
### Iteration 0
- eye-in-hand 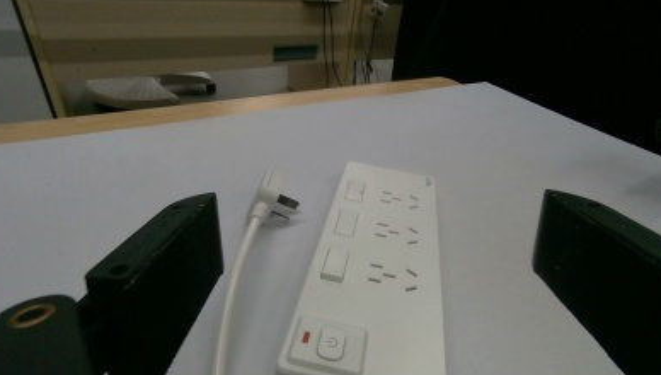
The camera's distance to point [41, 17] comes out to 110.8 centimetres.
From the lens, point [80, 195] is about 31.1 centimetres away.

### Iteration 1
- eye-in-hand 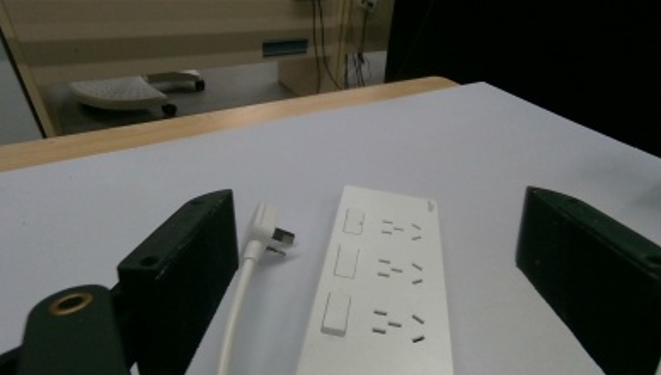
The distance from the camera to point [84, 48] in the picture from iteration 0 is 120.0 centimetres.
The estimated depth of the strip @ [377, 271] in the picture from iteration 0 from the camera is 24.1 centimetres.

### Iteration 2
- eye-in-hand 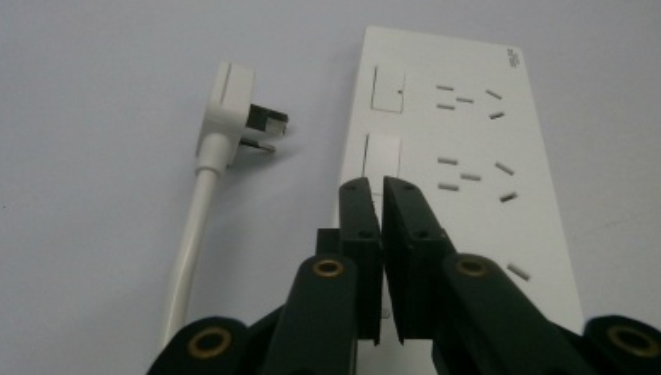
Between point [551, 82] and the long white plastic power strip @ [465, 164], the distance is 11.6 centimetres.
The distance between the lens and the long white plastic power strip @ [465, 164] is 14.8 centimetres.

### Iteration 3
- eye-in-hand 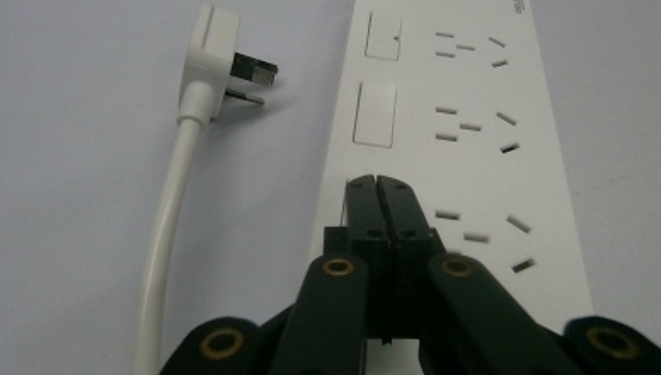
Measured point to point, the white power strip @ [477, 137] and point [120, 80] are 15.8 centimetres apart.
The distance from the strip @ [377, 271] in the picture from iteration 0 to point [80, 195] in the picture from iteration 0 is 25.4 centimetres.
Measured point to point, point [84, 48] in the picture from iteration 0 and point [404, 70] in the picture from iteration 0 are 111.9 centimetres apart.

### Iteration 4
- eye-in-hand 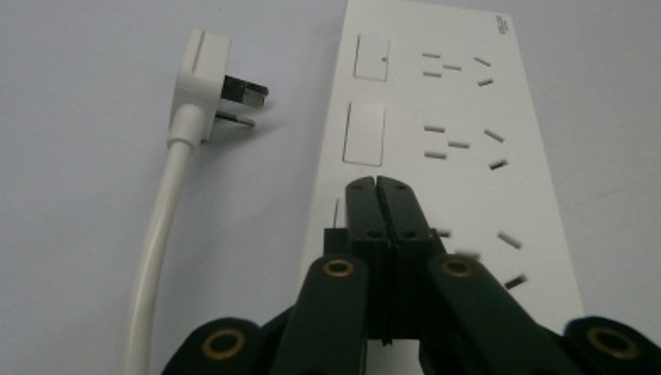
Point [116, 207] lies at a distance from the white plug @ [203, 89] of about 5.8 centimetres.
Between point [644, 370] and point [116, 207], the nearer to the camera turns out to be point [644, 370].
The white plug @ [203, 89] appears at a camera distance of 13.7 centimetres.
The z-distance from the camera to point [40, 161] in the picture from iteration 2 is 16.9 centimetres.
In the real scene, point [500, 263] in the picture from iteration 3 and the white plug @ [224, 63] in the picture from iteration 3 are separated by 11.7 centimetres, point to point.
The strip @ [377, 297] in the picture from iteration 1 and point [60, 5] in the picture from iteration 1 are 132.8 centimetres apart.
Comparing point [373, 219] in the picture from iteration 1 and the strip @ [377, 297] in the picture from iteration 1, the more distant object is point [373, 219] in the picture from iteration 1.
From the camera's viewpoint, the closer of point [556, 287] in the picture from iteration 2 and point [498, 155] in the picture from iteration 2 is point [556, 287] in the picture from iteration 2.
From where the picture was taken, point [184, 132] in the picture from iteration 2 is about 18.2 centimetres away.
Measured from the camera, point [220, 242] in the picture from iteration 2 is 15.1 centimetres away.
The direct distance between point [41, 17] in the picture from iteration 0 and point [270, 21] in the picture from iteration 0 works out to 72.0 centimetres.
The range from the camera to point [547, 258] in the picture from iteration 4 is 11.6 centimetres.
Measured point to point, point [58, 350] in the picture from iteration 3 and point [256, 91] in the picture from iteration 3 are 12.2 centimetres apart.
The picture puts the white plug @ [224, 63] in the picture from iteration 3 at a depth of 13.7 centimetres.
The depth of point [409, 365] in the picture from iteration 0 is 19.0 centimetres.
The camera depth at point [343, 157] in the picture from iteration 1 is 42.1 centimetres.
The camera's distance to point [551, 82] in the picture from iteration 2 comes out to 21.7 centimetres.
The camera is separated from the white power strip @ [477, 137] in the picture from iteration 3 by 13.5 centimetres.
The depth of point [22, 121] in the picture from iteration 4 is 16.5 centimetres.
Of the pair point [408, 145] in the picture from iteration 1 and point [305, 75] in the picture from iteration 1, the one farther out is point [305, 75] in the picture from iteration 1.
